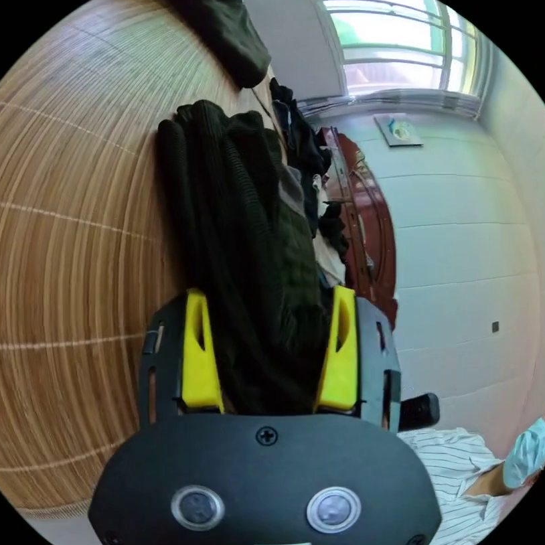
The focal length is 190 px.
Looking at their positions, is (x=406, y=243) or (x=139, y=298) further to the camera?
(x=406, y=243)

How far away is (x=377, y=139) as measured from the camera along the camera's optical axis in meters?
1.96

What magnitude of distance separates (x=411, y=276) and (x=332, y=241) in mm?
1249

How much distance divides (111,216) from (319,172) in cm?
110.3

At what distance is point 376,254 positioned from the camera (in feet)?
5.83

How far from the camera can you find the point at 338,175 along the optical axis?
1870 mm

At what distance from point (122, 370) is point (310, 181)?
1046 mm

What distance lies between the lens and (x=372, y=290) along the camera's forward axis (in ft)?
5.63

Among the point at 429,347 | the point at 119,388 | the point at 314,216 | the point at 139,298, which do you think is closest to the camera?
the point at 119,388

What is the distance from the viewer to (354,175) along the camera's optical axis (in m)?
1.96

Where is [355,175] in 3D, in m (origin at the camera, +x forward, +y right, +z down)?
(1.960, 0.972, -1.157)

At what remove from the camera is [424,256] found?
1667mm

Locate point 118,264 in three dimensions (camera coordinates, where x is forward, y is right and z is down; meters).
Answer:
(0.112, -0.114, -0.008)

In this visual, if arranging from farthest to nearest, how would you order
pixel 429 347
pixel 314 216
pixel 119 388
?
pixel 429 347, pixel 314 216, pixel 119 388

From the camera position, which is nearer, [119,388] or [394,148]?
[119,388]

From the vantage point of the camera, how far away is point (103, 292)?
0.10 metres

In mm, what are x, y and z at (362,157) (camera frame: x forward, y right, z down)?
(1979, 1122, -1445)

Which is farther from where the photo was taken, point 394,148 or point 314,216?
point 394,148

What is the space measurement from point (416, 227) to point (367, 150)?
116.4cm

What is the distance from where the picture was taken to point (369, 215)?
1.85 metres

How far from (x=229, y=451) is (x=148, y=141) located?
23.7cm

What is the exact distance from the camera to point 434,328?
1.54 m

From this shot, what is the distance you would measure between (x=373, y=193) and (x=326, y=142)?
844 mm
